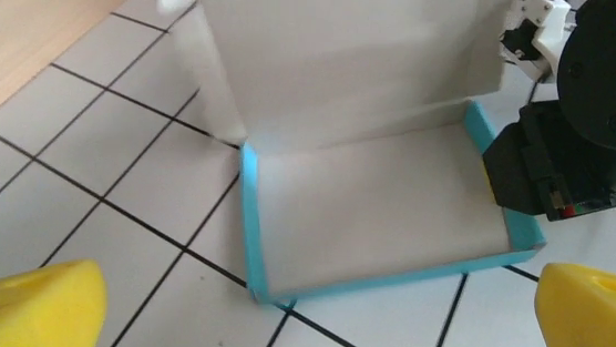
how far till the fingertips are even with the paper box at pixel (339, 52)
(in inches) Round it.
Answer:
9
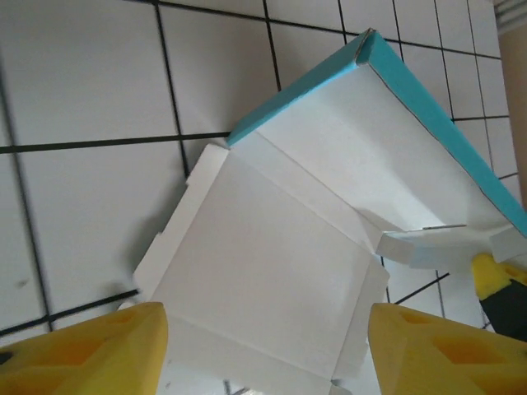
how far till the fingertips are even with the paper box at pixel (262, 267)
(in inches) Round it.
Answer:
6
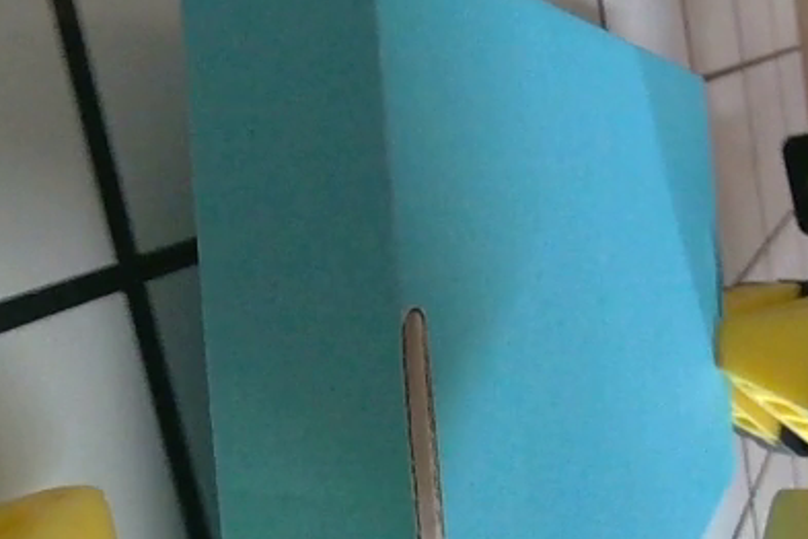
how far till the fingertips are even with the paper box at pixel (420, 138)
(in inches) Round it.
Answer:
1
